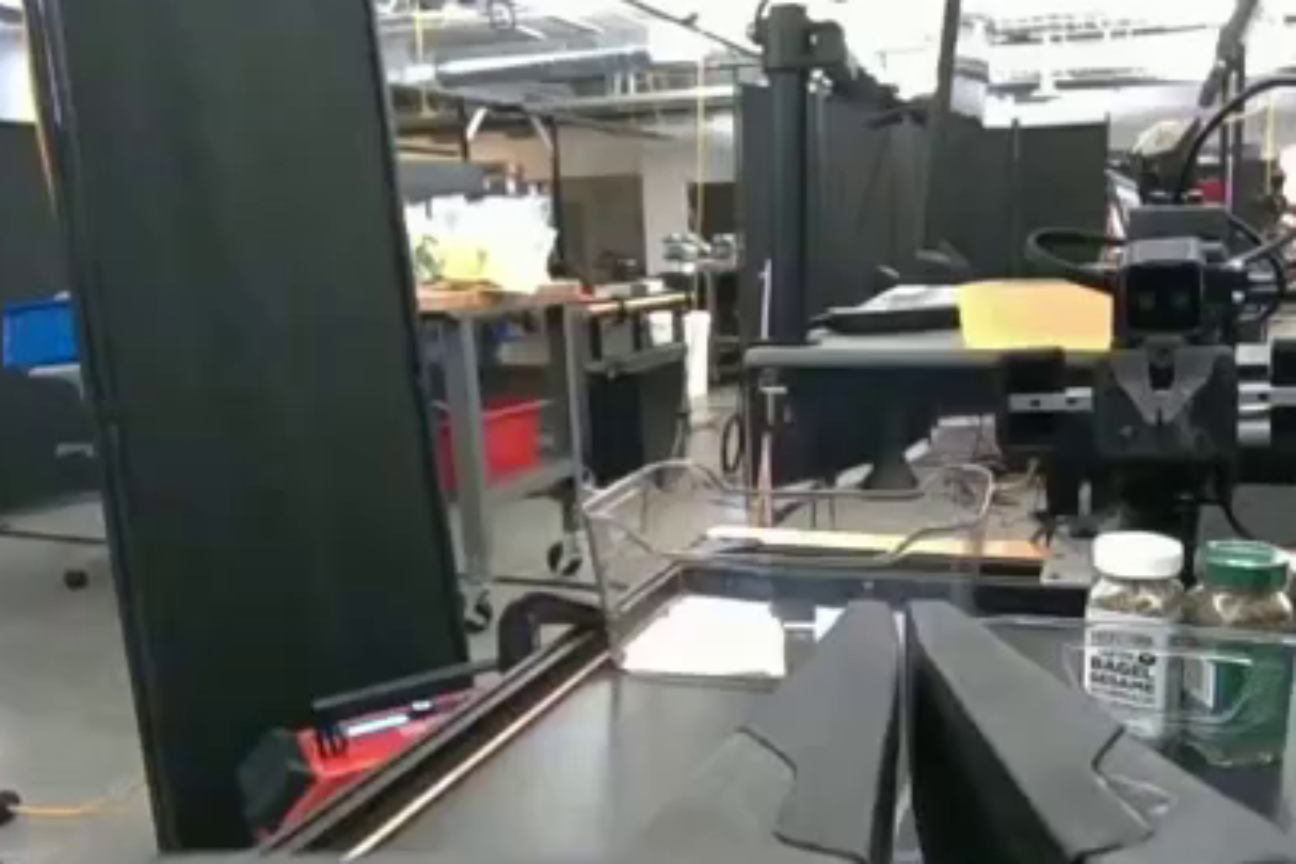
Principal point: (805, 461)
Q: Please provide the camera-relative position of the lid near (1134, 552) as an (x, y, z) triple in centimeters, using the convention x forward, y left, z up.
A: (53.0, -16.8, -4.7)
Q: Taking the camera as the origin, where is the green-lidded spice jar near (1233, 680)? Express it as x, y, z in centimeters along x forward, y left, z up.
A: (50.7, -21.0, -10.8)
